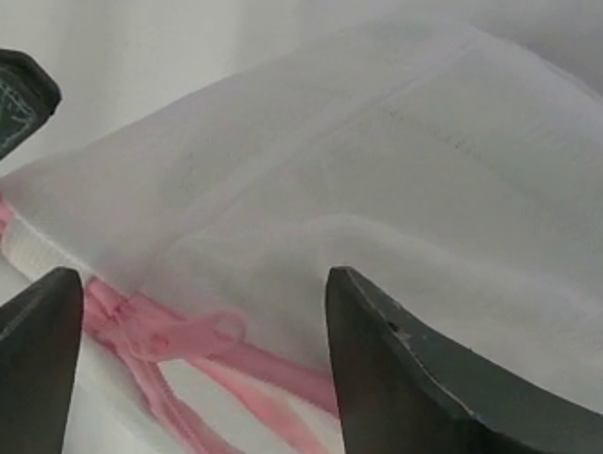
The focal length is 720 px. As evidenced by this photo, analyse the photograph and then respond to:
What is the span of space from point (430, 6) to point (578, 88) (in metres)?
0.068

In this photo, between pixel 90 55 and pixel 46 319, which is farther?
pixel 90 55

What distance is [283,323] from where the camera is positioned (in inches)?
6.14

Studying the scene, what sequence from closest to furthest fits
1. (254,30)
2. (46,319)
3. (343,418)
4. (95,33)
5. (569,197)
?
1. (46,319)
2. (343,418)
3. (569,197)
4. (254,30)
5. (95,33)

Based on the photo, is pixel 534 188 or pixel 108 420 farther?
pixel 108 420

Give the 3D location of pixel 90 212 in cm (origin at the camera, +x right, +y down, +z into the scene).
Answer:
(-4.7, -0.3, 15.6)

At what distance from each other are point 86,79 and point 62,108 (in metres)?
0.037

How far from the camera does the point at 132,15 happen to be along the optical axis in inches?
16.25

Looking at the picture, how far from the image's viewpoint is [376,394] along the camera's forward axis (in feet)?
0.360

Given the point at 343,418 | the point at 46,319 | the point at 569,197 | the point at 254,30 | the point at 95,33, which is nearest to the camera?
the point at 46,319

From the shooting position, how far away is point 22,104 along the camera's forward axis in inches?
5.14

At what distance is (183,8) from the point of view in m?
0.379

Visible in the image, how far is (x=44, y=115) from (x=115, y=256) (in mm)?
34

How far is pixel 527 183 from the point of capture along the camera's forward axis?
8.83 inches

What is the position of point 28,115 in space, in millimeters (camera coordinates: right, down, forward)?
(-53, -21, 132)

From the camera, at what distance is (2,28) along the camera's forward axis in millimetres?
543

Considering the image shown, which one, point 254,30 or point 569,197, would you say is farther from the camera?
point 254,30

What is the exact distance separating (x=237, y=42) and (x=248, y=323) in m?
0.228

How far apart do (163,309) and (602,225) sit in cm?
13.8

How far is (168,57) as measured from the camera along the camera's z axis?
1.280 ft

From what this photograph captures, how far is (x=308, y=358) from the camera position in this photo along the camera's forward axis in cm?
15.4

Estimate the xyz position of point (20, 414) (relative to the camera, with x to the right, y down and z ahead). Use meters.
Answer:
(-0.040, 0.027, 0.098)

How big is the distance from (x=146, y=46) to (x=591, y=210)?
27.2cm
